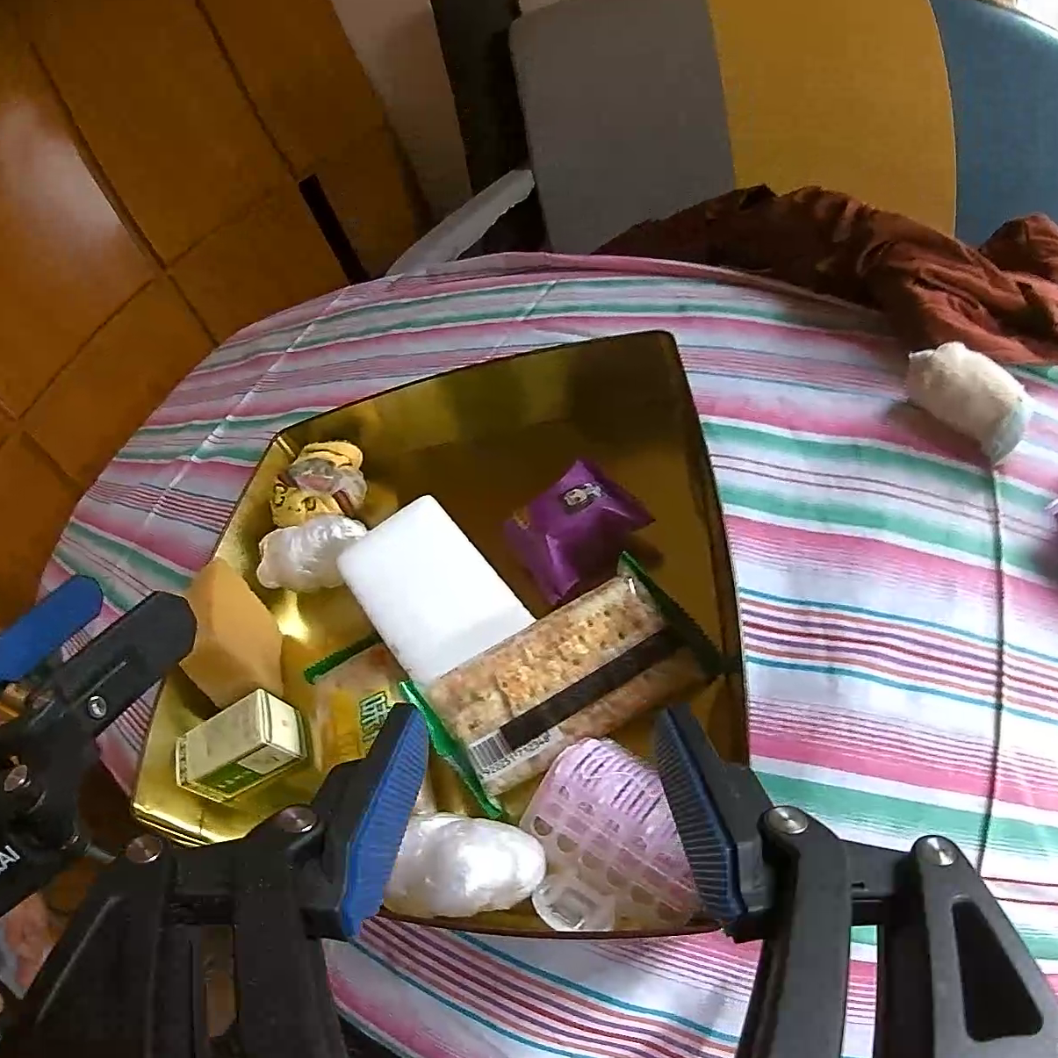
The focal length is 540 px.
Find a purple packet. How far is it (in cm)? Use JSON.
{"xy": [569, 533], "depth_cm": 24.4}
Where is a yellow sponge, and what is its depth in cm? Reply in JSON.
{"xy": [233, 660], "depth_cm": 23.5}
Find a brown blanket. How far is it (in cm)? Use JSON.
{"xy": [915, 268], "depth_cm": 25.4}
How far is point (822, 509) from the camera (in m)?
0.24
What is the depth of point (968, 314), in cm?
24.9
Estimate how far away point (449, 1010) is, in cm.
15.9
